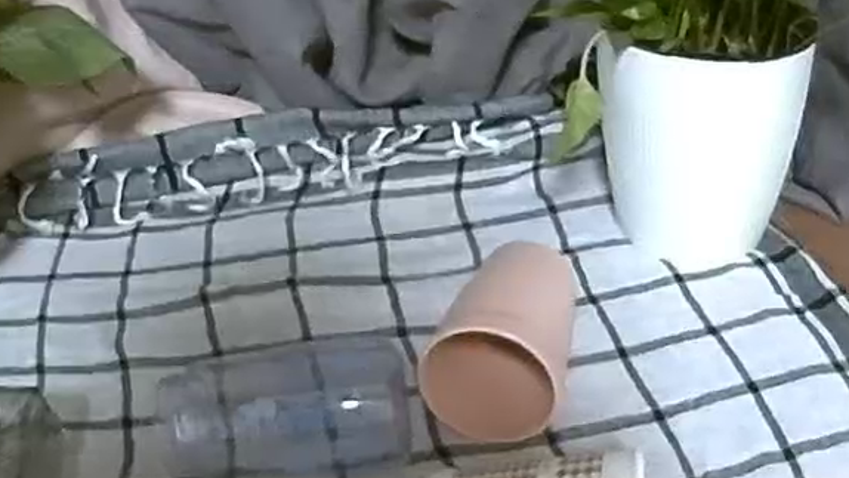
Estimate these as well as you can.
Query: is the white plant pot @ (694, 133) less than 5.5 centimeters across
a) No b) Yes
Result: a
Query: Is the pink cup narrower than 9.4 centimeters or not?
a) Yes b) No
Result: a
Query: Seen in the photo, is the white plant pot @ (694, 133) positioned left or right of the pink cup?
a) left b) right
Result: b
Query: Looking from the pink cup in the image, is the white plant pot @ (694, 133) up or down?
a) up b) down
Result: a
